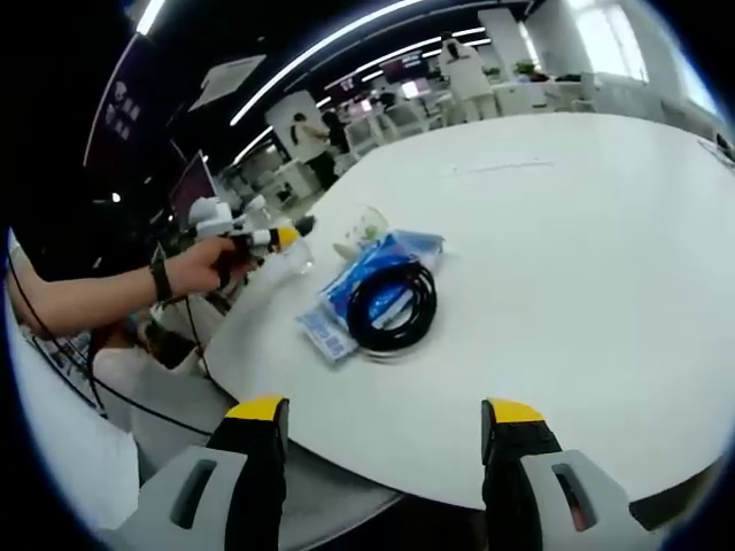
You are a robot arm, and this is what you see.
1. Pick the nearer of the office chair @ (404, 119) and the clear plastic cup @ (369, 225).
the clear plastic cup
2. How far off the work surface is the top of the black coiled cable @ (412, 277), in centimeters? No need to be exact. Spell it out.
three centimetres
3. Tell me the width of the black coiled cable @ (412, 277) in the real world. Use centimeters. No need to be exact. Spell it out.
ten centimetres
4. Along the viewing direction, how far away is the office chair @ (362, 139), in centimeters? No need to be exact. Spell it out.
two hundred fifty-three centimetres
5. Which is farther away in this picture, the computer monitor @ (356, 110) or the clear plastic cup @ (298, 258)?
the computer monitor
